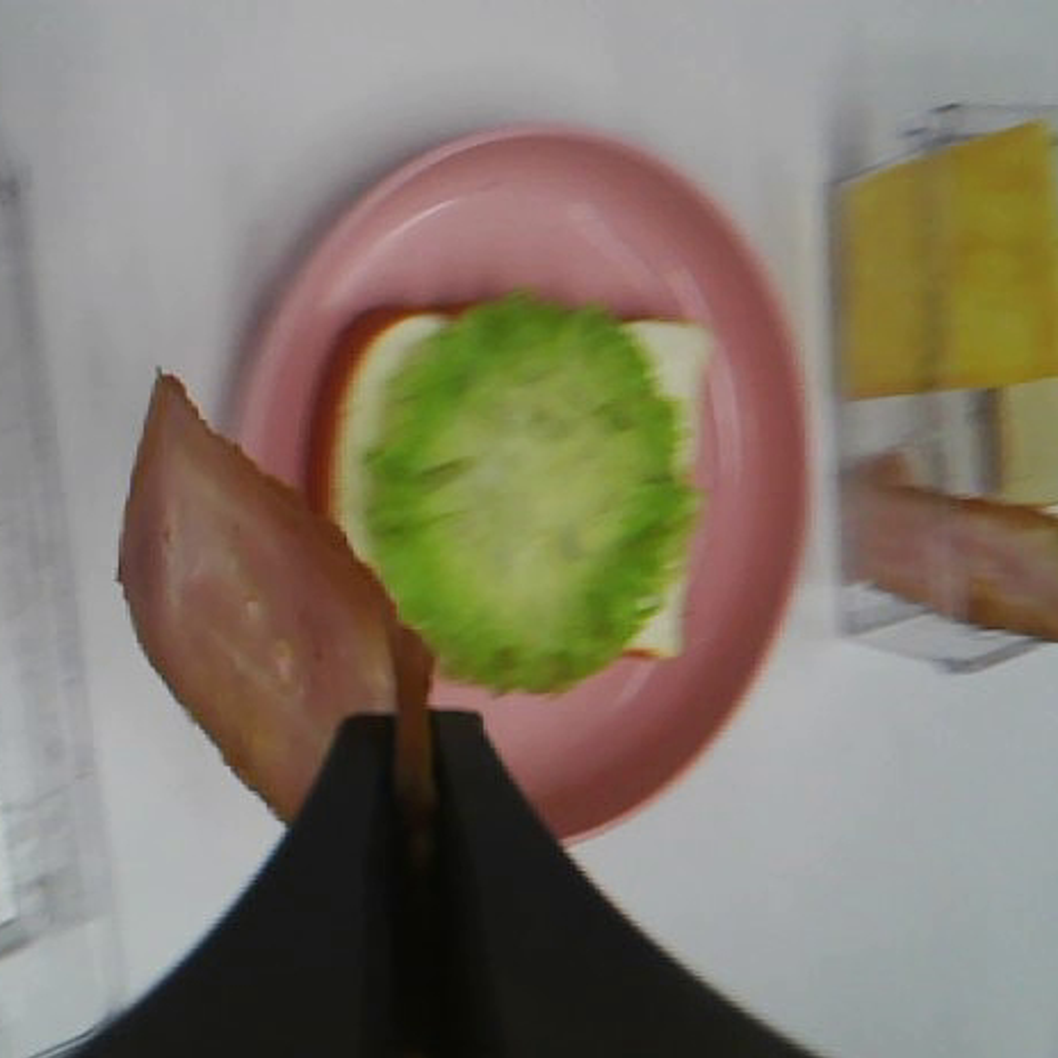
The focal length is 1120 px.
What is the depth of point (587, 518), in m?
0.342
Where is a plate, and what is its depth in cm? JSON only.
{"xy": [568, 215], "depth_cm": 35.5}
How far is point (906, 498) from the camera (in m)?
0.411
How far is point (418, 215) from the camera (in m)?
0.328
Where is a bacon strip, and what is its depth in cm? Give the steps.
Location: (988, 564)
Edges: (943, 614), (982, 500)
Size in pixels = sqrt((982 - 943)^2 + (614 - 500)^2) = 120 px
Real size: about 4.2 cm
Depth = focal length * real size / size in pixels = 1120 * 4.2 / 120 = 39.2 cm
